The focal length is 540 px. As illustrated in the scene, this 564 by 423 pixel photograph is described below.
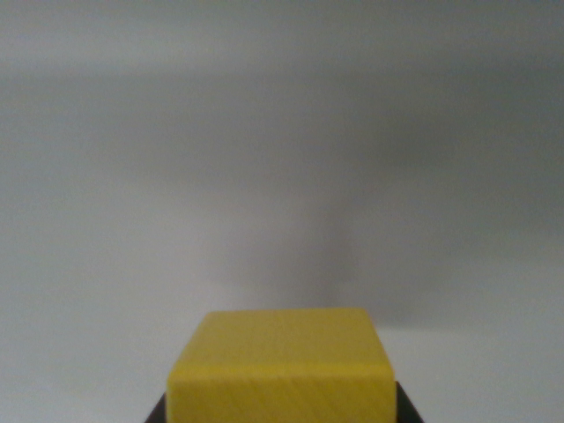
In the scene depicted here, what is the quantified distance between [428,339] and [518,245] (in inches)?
1.71

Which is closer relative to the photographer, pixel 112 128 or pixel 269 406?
pixel 269 406

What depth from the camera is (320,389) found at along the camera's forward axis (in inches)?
3.82

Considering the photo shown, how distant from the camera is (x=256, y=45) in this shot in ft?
0.580

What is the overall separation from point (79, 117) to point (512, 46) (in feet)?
0.470

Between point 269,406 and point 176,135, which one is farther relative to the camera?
point 176,135

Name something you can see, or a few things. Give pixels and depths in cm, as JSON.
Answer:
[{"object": "cube", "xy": [280, 370], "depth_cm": 9.8}]

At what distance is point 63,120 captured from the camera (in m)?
0.183

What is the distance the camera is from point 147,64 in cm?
17.9

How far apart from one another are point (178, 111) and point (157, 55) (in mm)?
19

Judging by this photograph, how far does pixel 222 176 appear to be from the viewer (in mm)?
182

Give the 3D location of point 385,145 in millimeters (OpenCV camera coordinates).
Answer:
(33, -24, 178)

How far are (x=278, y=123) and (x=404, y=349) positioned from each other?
8.8cm

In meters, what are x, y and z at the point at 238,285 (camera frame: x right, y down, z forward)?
(-0.016, 0.024, 0.186)

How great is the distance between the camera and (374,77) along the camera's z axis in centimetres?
17.6

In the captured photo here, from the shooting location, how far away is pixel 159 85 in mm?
180

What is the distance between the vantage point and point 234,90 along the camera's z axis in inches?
7.04
